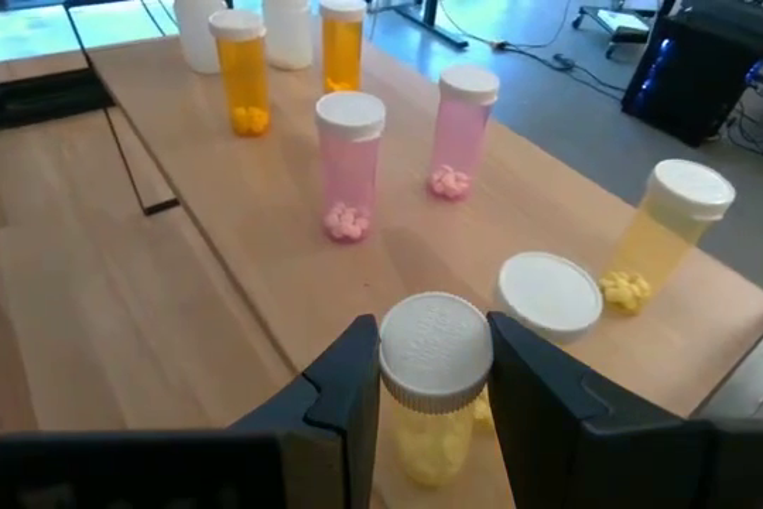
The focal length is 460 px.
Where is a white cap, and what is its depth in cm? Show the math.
Location: (433, 331)
Edges: (436, 291), (436, 413)
Apparent size = 413 - 291 = 122 px
True size ≈ 2.7 cm
Distance = focal length * true size / apparent size = 460 * 2.7 / 122 = 10.2 cm
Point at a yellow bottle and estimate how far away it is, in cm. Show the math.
Location: (235, 26)
Edges: (223, 76), (264, 67)
Apparent size = sqrt((264 - 223)^2 + (76 - 67)^2) = 42 px
True size ≈ 2.2 cm
Distance = focal length * true size / apparent size = 460 * 2.2 / 42 = 24.1 cm
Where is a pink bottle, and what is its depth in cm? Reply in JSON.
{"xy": [468, 84], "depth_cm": 19.5}
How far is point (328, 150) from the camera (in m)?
0.175
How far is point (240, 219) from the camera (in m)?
0.213
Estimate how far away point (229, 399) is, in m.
0.304
